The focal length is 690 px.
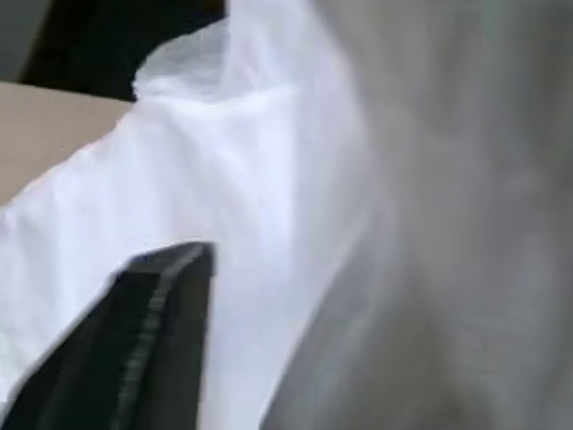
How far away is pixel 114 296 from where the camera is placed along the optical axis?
78 mm

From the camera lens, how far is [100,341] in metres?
0.072

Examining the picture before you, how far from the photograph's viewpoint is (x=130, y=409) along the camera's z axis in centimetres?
6.5

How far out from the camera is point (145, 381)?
0.222 feet

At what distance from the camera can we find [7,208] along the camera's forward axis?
280mm
